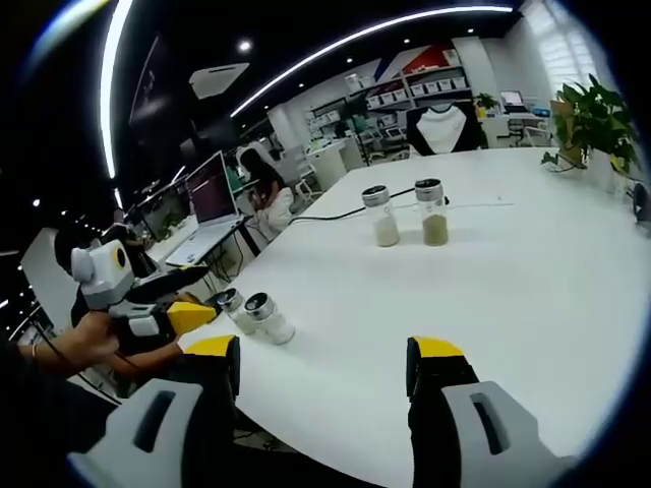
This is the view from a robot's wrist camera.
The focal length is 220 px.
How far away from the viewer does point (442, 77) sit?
296.7 centimeters

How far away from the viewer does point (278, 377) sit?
26.9 centimeters

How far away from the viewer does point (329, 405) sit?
20.8 centimeters

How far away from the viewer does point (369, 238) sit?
50.7 centimeters

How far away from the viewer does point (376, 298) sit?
33.9 centimeters

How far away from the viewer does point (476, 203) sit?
43.7 centimeters

